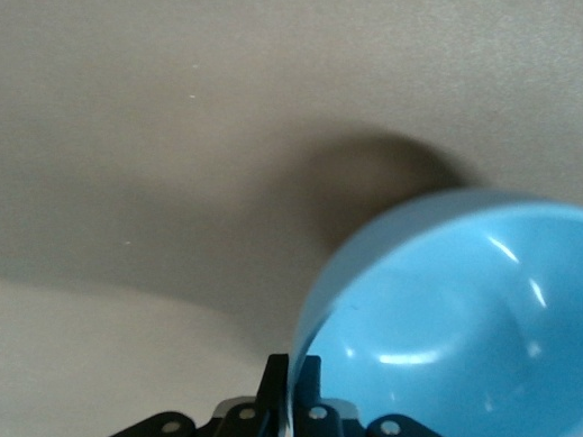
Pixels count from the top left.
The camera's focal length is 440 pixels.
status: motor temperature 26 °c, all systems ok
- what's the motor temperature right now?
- the motor temperature is 26 °c.
- is the bowl at x=498, y=320 nearer to camera compared to the spot at pixel x=194, y=308
- yes
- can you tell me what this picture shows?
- a black gripper is holding the rim of a shiny blue bowl over a plain greyish surface.
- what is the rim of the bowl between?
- the bowl's rim is between the two black gripper fingers.
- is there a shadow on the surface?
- yes, there's a dark shadow on the surface.
